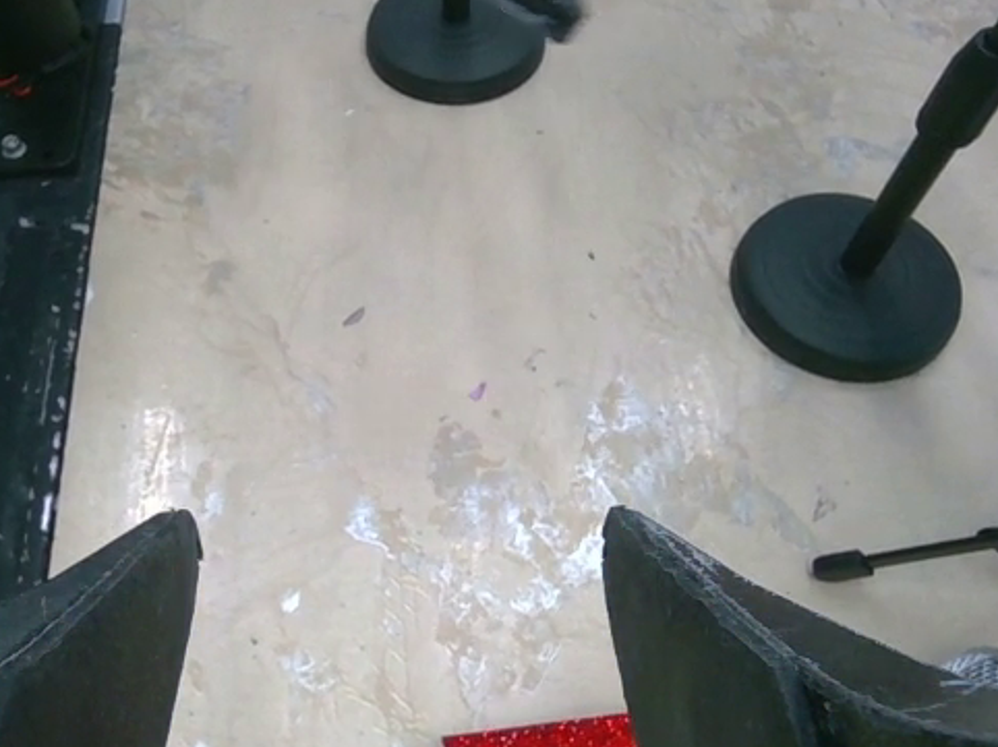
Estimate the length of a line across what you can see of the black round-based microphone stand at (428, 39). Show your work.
Actual span: about 10.2 cm
Opposite edges: (372, 16), (525, 80)
Span in pixels = sqrt((525 - 372)^2 + (80 - 16)^2) = 166 px
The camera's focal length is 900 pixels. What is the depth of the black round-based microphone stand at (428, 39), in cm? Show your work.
Distance from the camera = focal length * actual span / span in pixels = 900 * 10.2 / 166 = 55.3 cm
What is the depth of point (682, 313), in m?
0.452
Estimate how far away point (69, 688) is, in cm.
9.4
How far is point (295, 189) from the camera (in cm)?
50.0
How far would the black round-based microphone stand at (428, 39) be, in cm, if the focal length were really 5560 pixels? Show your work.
Distance from the camera = focal length * actual span / span in pixels = 5560 * 10.2 / 166 = 341.6 cm
